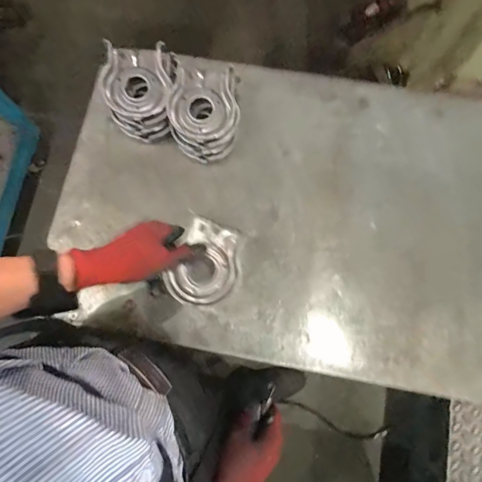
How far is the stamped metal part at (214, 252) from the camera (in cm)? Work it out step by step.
Edges: (224, 227), (184, 304)
True size ~ 12.2 cm
Apparent size = sqrt((224 - 184)**2 + (304 - 227)**2) = 87 px
Focal length ~ 350 px
Distance from the camera = focal length * true size / apparent size = 350 * 12.2 / 87 = 49.1 cm
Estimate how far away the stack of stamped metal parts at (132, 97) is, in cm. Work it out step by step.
Edges: (157, 42), (157, 141)
True size ~ 16.3 cm
Apparent size = 141 - 42 = 99 px
Distance from the camera = focal length * true size / apparent size = 350 * 16.3 / 99 = 57.6 cm
